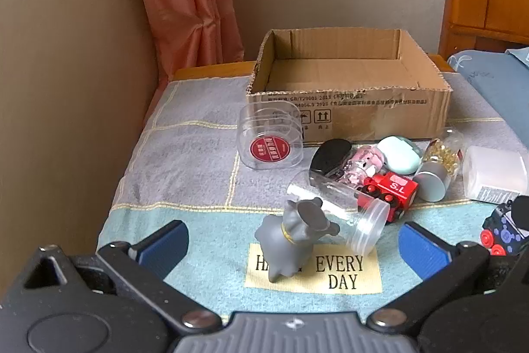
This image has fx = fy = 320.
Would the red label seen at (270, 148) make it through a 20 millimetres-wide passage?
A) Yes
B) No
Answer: B) No
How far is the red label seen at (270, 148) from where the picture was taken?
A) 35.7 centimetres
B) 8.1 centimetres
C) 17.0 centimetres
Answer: A) 35.7 centimetres
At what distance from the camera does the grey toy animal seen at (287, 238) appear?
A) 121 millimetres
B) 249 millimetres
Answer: B) 249 millimetres
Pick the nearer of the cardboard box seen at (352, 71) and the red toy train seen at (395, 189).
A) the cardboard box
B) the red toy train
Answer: B) the red toy train
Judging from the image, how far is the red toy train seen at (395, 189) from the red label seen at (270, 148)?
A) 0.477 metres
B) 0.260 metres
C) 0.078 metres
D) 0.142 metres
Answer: D) 0.142 metres
